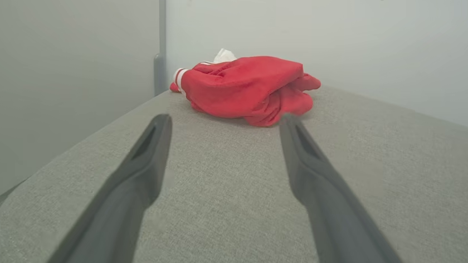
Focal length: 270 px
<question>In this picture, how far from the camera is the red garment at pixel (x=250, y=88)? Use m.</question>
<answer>Maybe 0.352 m.</answer>
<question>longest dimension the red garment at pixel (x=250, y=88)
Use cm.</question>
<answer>Maybe 19.4 cm.</answer>
